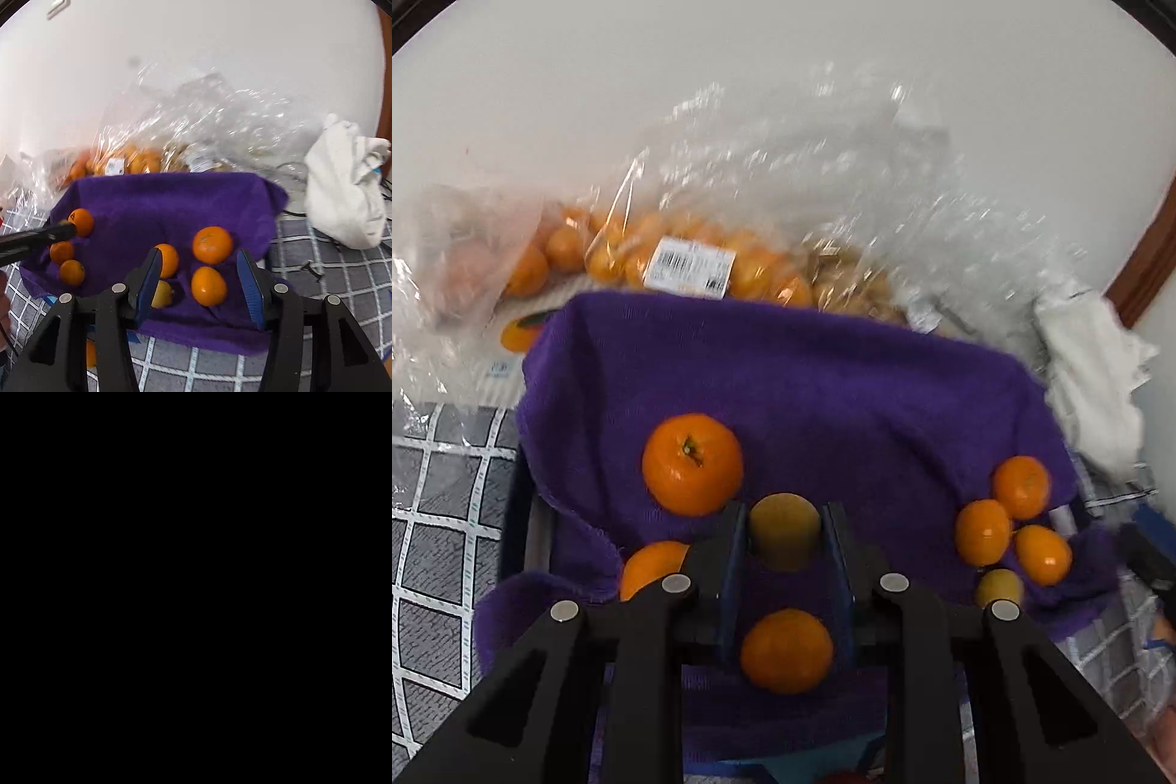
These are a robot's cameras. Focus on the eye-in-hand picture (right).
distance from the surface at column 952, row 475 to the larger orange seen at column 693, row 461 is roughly 15 cm
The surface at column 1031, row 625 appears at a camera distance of 5 cm.
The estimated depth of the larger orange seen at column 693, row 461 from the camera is 13 cm.
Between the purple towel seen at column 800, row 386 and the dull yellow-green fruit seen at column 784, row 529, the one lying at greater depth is the purple towel.
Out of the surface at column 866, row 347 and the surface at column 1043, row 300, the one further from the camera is the surface at column 1043, row 300.
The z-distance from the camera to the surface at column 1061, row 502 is 20 cm.
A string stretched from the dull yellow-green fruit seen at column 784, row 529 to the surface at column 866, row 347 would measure 15 cm.
